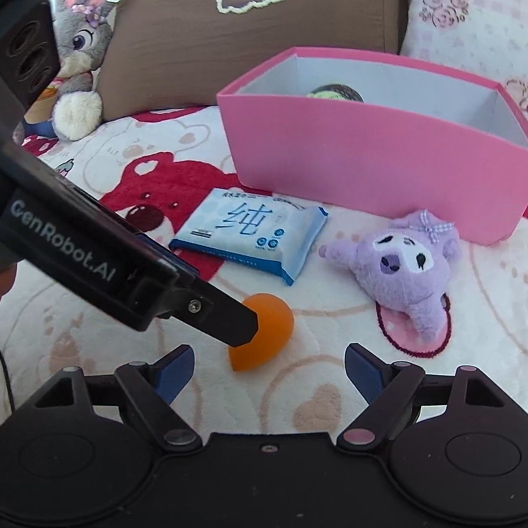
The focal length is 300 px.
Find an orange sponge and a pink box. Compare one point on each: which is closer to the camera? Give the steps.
Orange sponge: at (267, 337), depth ≈ 18.7 cm
Pink box: at (373, 162), depth ≈ 22.5 cm
Depths: 18.7 < 22.5
Answer: orange sponge
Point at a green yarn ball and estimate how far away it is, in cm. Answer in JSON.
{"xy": [331, 92], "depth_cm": 28.0}
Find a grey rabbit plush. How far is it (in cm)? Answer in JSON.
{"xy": [76, 73], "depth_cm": 45.7}
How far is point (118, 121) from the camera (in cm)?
52.0
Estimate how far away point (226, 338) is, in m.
0.135
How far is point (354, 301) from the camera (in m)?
0.220
